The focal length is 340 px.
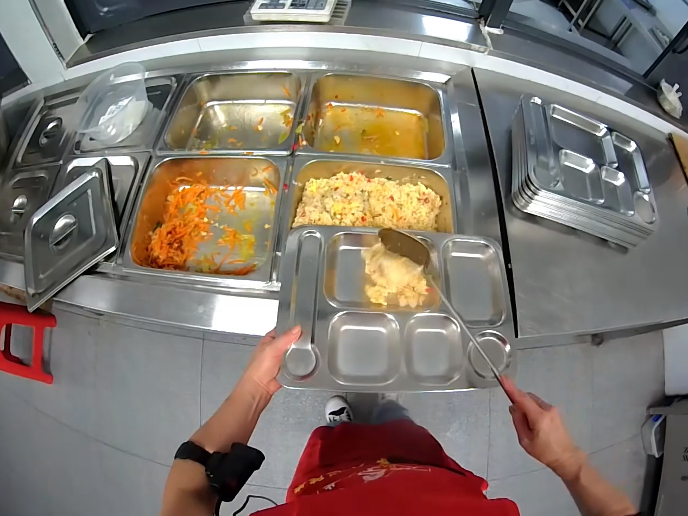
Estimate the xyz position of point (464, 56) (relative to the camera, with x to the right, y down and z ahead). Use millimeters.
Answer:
(311, -546, 739)

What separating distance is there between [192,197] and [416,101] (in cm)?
59.2

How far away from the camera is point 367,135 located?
779 mm

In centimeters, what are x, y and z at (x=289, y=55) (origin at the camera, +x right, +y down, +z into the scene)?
(-15.9, -52.9, 76.0)

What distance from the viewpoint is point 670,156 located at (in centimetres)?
96.6

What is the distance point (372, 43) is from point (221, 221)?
59.2 cm

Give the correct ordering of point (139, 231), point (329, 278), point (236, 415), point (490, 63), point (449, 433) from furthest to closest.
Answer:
1. point (449, 433)
2. point (490, 63)
3. point (139, 231)
4. point (329, 278)
5. point (236, 415)

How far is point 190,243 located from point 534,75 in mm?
994

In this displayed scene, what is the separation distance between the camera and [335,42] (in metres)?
0.745

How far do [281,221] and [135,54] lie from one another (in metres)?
0.831

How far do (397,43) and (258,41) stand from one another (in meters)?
0.376

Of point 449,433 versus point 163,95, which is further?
point 449,433

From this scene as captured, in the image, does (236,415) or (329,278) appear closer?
(236,415)

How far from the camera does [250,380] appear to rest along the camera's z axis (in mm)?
440

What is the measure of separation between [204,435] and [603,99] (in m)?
1.348

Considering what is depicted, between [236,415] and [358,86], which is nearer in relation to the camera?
[236,415]

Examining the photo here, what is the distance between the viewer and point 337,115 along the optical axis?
800 mm

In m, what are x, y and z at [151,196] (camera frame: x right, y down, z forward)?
(-0.444, -0.134, 0.662)

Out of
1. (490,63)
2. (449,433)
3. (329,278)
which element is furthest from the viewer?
(449,433)

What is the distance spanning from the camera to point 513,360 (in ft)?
1.516

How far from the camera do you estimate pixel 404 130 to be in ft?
2.614

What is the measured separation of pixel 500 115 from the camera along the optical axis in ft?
2.326

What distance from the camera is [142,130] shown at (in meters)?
0.689
